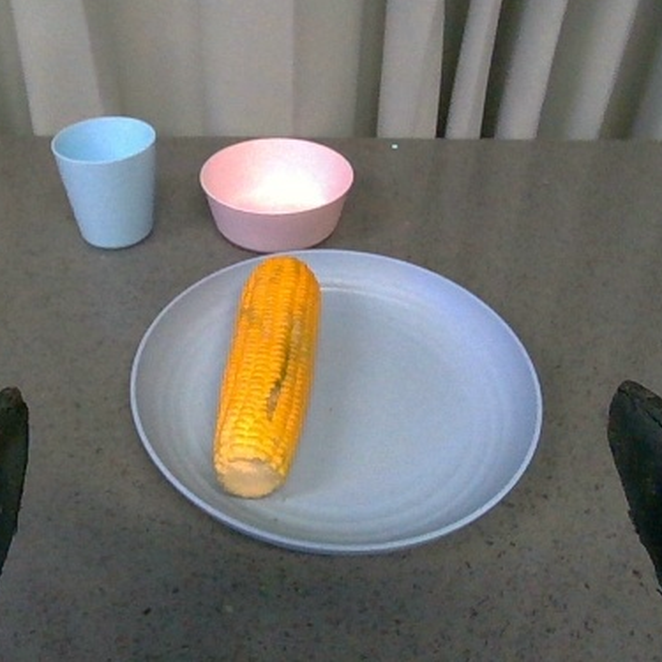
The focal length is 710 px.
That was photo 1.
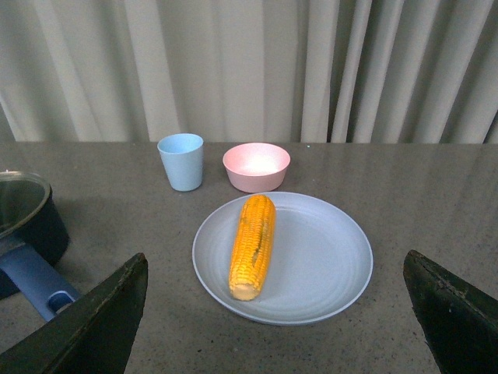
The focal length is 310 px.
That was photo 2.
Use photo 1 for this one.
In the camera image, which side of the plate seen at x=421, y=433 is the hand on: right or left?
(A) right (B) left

B

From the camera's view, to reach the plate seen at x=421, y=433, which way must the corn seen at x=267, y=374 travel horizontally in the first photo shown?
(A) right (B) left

A

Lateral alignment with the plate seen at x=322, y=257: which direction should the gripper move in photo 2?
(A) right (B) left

A

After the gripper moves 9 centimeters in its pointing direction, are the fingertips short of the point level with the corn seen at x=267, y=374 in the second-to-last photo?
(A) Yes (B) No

A

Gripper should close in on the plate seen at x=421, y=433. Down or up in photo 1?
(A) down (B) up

A

